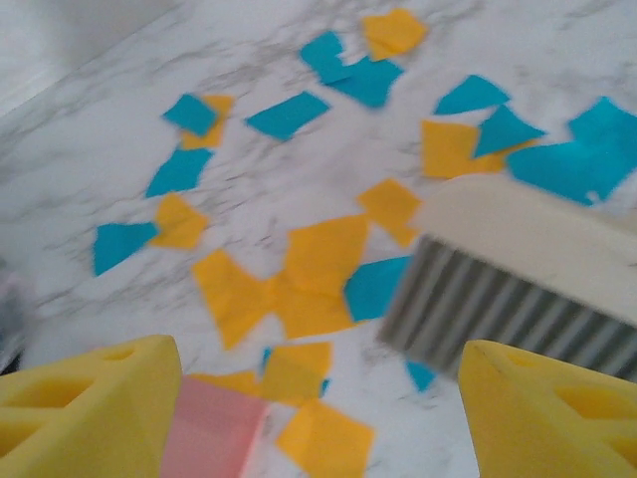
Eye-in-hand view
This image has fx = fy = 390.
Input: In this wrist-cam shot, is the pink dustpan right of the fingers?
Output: No.
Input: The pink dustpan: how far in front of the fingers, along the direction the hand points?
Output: Estimated 9.4 cm.
